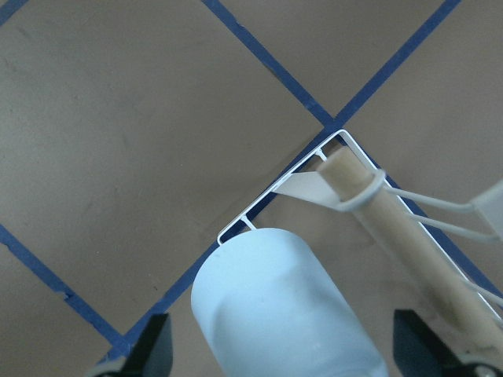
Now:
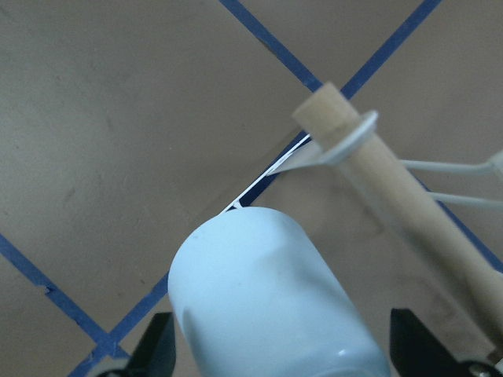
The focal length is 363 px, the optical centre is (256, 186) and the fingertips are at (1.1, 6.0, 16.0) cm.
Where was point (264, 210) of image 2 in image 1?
[277, 231]
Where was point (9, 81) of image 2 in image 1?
[29, 99]
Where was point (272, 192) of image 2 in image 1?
[275, 205]
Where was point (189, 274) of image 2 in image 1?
[215, 290]
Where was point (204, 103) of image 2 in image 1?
[213, 123]
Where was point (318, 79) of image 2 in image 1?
[319, 103]
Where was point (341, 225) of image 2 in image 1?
[337, 236]
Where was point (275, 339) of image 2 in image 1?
[295, 348]
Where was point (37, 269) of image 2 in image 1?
[56, 277]
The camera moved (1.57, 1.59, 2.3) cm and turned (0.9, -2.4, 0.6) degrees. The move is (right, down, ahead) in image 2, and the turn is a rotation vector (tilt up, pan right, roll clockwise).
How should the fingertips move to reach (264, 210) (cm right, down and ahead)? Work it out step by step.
Match in image 1: (277, 231)
Lens distortion: small
Without the rotation = (277, 231) rotated by (-0.9, 2.4, -0.6) degrees = (293, 237)
Parallax in x = 293 − 264 = 29 px
Pixels from centre = 293 − 256 = 37 px
Depth = (focal length × move right − pixels from centre × move ahead) ÷ parallax = (363 × 1.57 − 37 × 2.3) ÷ 29 = (569.91 − 85.1) ÷ 29 = 484.81 ÷ 29 = 16.7 cm
Right of the camera = (x − centre x) × depth ÷ focal length = (264 − 256) × 16.7 ÷ 363 = 0.4 cm
Down from the camera = (y − centre y) × depth ÷ focal length = (210 − 186) × 16.7 ÷ 363 = 1.1 cm
From the fingertips = (right, down, depth) − fingertips = (0.4, 1.1, 16.7) − (1.1, 6.0, 16.0) = (-0.7, -4.9, 0.7) cm
Between the fingers? no
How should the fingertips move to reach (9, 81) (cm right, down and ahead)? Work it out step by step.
Match in image 1: (29, 99)
Lens distortion: small
Without the rotation = (29, 99) rotated by (-0.9, 2.4, -0.6) degrees = (50, 109)
Parallax in x = 50 − 9 = 41 px
Pixels from centre = 50 − 256 = -206 px
Depth = (focal length × move right − pixels from centre × move ahead) ÷ parallax = (363 × 1.57 − (-206) × 2.3) ÷ 41 = (569.91 − (-473.8)) ÷ 41 = 1043.71 ÷ 41 = 25.5 cm
Right of the camera = (x − centre x) × depth ÷ focal length = (9 − 256) × 25.5 ÷ 363 = -17.4 cm
Down from the camera = (y − centre y) × depth ÷ focal length = (81 − 186) × 25.5 ÷ 363 = -7.4 cm
From the fingertips = (right, down, depth) − fingertips = (-17.4, -7.4, 25.5) − (1.1, 6.0, 16.0) = (-18.5, -13.4, 9.5) cm
Between the fingers? no
